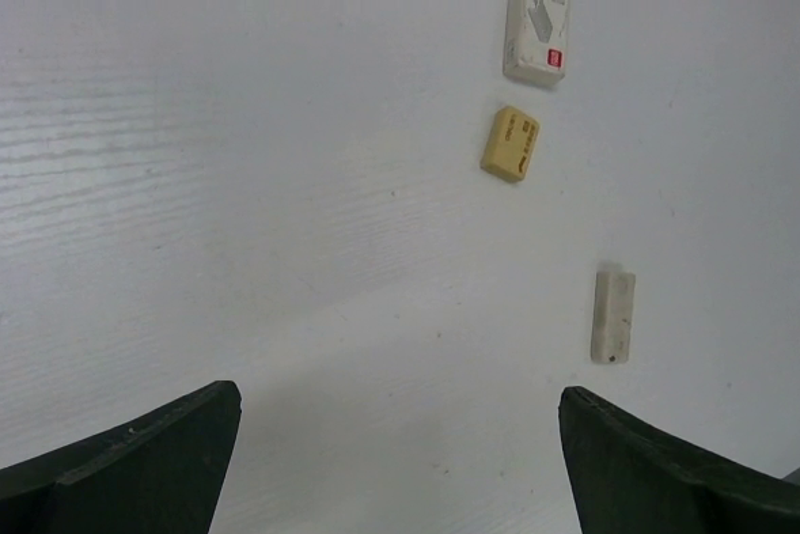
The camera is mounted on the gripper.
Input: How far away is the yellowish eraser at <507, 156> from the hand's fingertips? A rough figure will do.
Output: Distance is 17 centimeters.
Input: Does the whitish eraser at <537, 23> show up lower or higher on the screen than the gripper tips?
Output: In the image, the whitish eraser at <537, 23> appears higher than the gripper tips.
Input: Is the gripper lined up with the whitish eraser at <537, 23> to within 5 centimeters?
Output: nope
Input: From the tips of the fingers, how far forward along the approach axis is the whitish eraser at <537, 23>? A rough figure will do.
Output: Approximately 22 centimeters.
